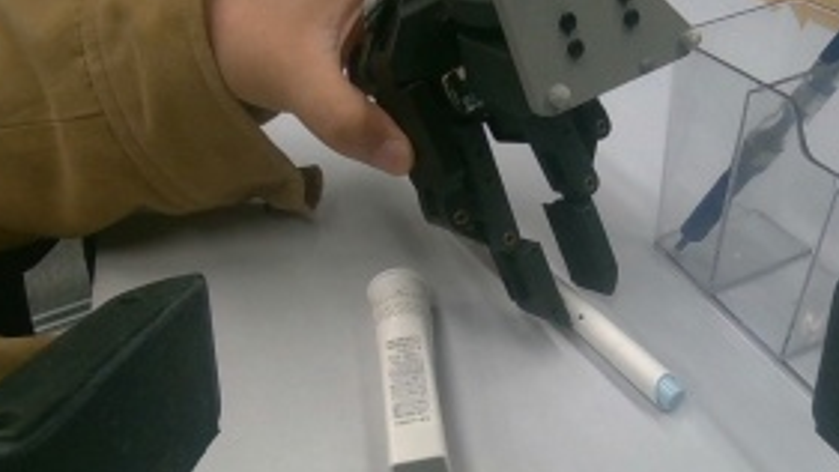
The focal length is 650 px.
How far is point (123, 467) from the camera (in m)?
0.069
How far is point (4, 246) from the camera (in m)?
0.331
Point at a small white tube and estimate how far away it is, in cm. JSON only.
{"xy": [398, 294], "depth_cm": 26.3}
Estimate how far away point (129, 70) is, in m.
0.260
